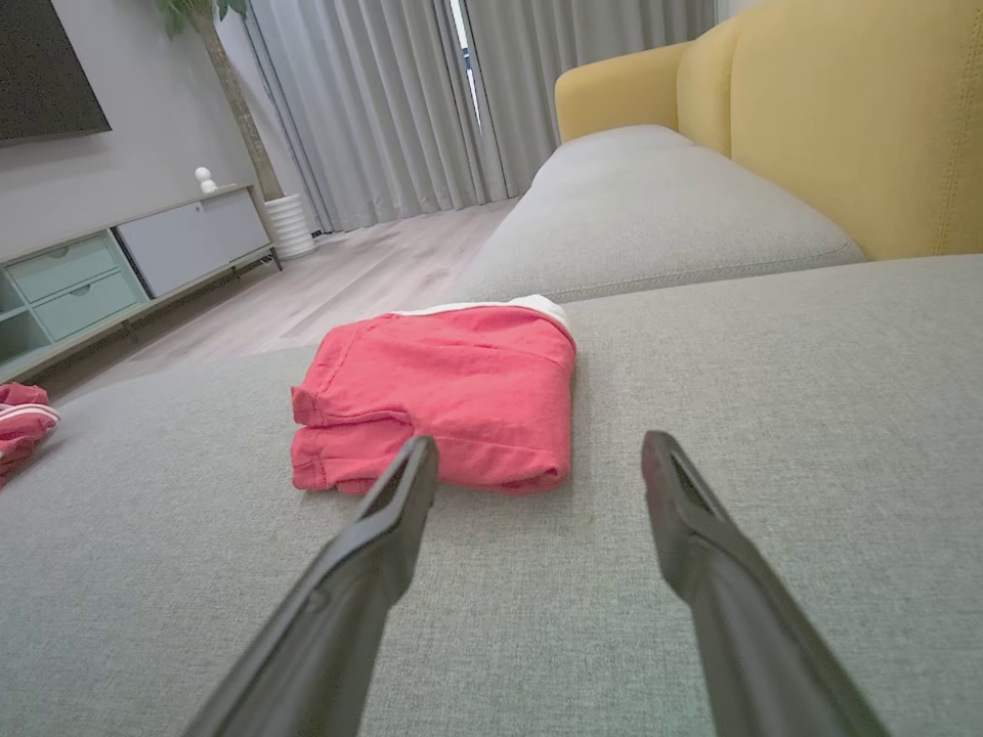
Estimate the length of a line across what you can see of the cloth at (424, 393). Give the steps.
Actual span: about 14.9 cm
Endpoints: (292, 393), (570, 395)
Span in the image = sqrt((570 - 292)^2 + (395 - 393)^2) = 278 px
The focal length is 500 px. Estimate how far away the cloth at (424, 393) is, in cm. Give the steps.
Depth = focal length * actual span / span in the image = 500 * 14.9 / 278 = 26.8 cm
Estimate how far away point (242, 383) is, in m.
0.444
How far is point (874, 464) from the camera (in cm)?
21.7
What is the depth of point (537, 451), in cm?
22.3
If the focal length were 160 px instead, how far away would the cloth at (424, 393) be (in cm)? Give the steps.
Depth = focal length * actual span / span in the image = 160 * 14.9 / 278 = 8.6 cm
